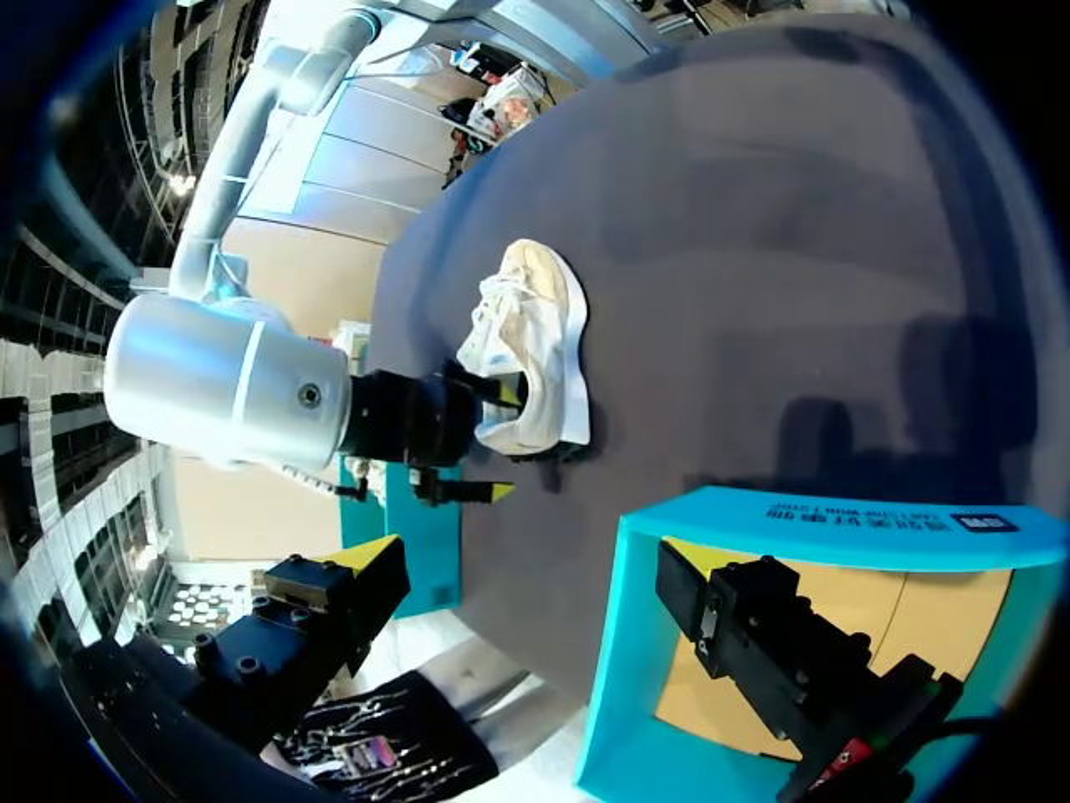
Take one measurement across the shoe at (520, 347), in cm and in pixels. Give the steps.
Physical size ≈ 14.1 cm
Opposite edges: (458, 349), (579, 346)
Size in pixels = √((579 - 458)² + (349 - 346)²) = 121 px
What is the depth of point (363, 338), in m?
1.807
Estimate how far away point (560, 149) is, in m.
0.462
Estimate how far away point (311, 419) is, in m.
0.196
